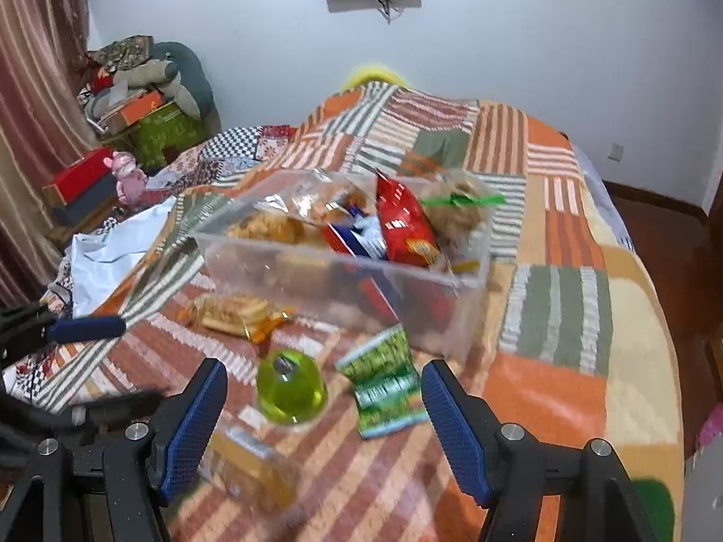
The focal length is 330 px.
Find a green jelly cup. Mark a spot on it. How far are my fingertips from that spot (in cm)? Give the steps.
Where the fingertips would meet: at (325, 375), depth ≈ 12.9 cm
Green jelly cup: at (290, 390), depth ≈ 20.0 cm
Forward = object depth − fingertip depth = 20.0 − 12.9 = 7.1 cm
Right of the fingertips ≈ -2.1 cm
Down from the fingertips ≈ 3.0 cm
Total distance = √(forward² + right² + down²) = √(7.1² + (-2.1)² + 3.0²) = 8.0 cm
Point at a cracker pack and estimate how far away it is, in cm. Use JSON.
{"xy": [233, 312], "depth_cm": 26.8}
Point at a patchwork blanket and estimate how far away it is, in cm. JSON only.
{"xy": [547, 389], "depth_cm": 18.5}
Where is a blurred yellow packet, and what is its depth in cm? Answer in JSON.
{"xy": [252, 469], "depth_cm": 14.1}
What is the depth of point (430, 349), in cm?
23.1
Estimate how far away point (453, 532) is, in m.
0.13
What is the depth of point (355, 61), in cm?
126.0
